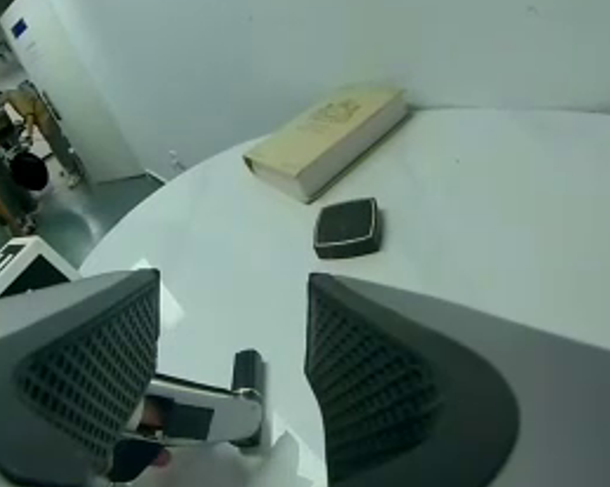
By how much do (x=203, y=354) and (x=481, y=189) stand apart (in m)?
0.313

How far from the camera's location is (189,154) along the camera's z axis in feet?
5.043

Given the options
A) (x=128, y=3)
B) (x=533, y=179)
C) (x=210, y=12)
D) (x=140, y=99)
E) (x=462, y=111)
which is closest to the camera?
(x=533, y=179)

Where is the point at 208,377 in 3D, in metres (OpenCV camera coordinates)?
(-0.081, 0.123, 0.324)

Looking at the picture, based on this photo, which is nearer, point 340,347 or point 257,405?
point 340,347

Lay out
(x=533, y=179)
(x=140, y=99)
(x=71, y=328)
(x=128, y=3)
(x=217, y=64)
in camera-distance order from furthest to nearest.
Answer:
(x=140, y=99) > (x=128, y=3) > (x=217, y=64) > (x=533, y=179) > (x=71, y=328)

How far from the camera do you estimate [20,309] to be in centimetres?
6.5

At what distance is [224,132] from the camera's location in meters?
1.095

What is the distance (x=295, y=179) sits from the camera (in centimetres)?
44.2

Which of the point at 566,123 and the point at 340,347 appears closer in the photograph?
the point at 340,347

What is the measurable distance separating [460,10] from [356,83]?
22.8 centimetres

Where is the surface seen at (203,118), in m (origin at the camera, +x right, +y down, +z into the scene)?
(-0.346, -0.418, 1.140)

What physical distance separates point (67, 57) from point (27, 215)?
1727mm

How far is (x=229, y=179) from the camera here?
60.1 centimetres

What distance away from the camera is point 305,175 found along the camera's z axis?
1.447ft

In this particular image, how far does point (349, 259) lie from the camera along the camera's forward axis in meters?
0.369

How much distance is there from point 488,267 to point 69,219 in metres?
3.512

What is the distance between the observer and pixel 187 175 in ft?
2.260

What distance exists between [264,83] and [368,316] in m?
0.756

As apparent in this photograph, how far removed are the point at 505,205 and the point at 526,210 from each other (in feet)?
0.068

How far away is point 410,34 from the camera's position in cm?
42.5

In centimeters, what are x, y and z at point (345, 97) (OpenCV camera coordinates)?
(7.1, -23.0, 54.7)

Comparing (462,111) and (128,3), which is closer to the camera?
(462,111)
